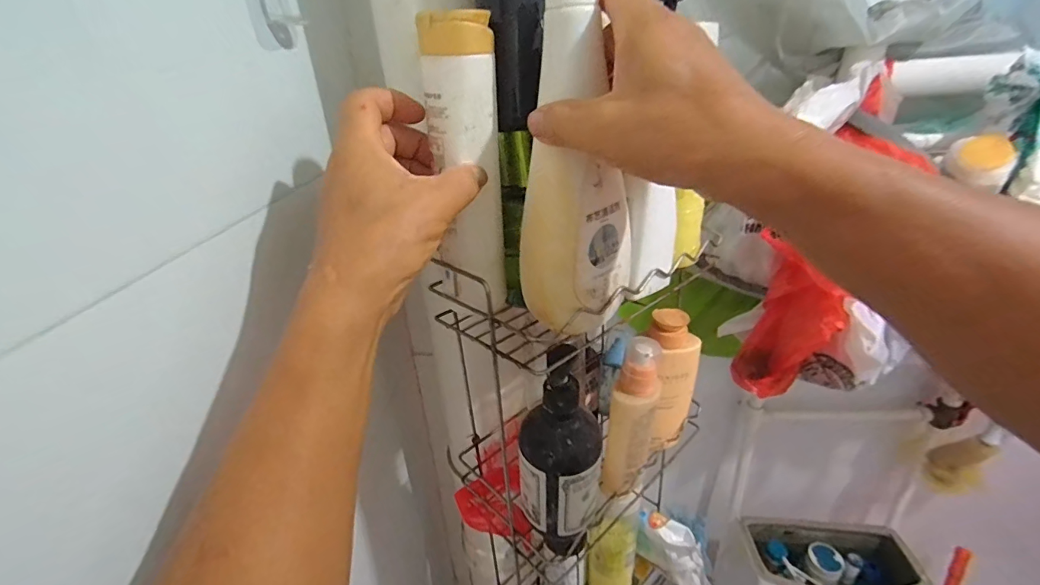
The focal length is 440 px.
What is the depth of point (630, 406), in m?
0.43
